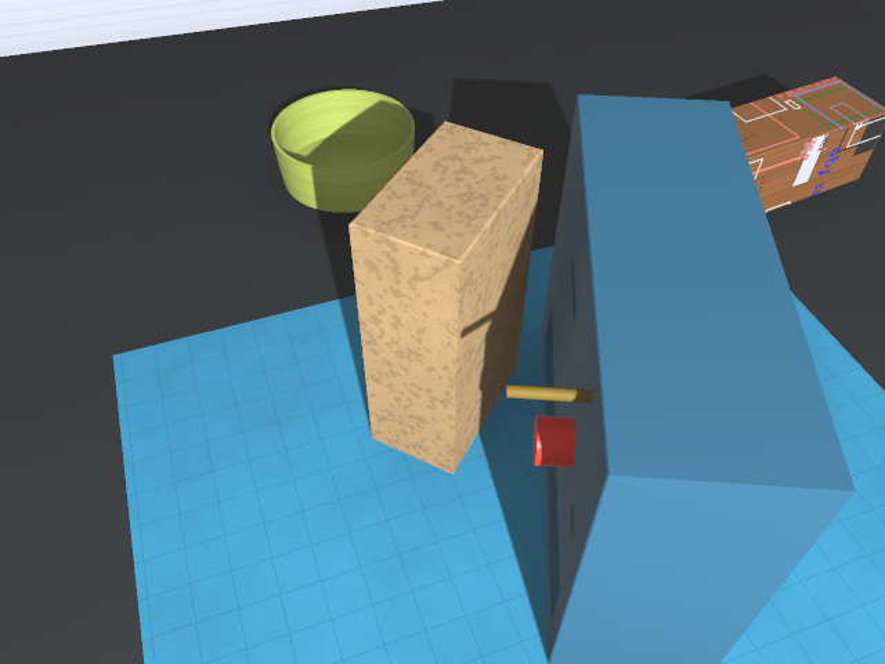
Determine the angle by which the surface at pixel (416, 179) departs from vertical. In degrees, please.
90
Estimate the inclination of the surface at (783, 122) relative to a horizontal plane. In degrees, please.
0
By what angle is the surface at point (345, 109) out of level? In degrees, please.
86
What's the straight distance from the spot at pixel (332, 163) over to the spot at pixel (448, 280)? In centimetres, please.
28.2
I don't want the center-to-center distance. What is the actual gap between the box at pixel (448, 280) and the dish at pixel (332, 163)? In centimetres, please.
11.7
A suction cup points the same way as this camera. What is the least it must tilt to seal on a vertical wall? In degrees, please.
48
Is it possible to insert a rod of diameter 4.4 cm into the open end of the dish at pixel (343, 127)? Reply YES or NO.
YES
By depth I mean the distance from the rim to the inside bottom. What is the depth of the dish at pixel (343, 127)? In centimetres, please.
3.3
